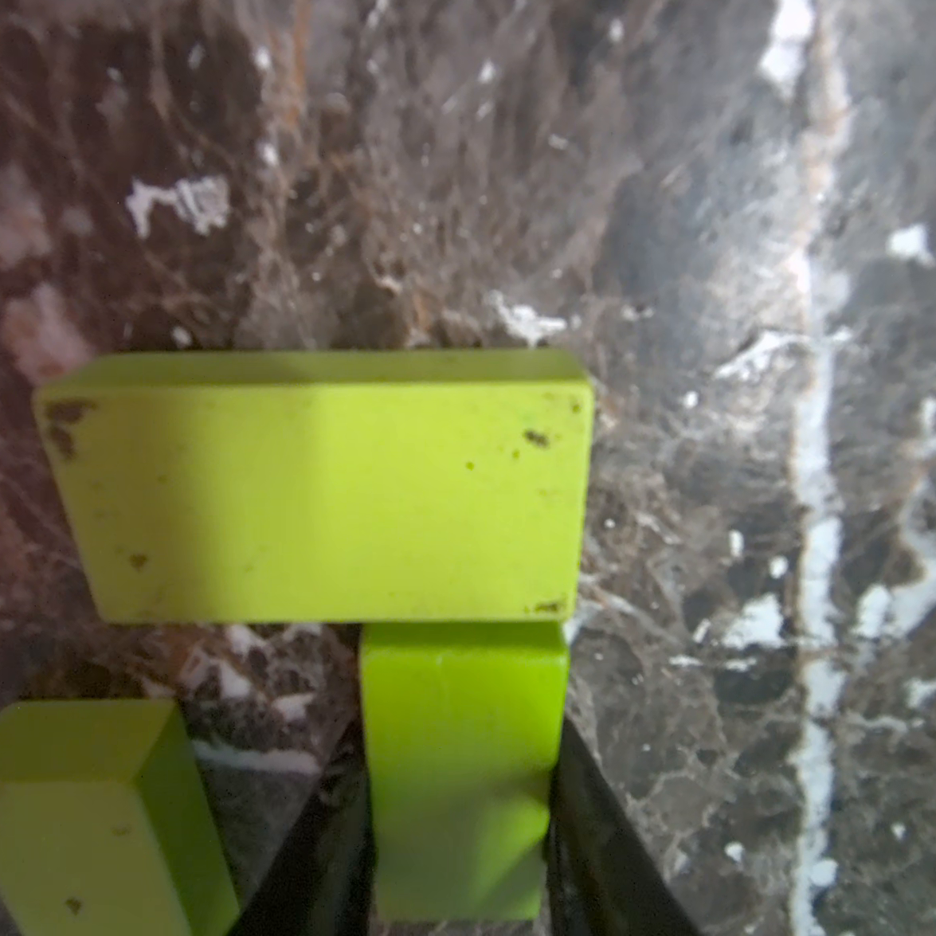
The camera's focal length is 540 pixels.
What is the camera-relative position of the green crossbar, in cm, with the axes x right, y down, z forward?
(-1.6, 0.4, 6.1)
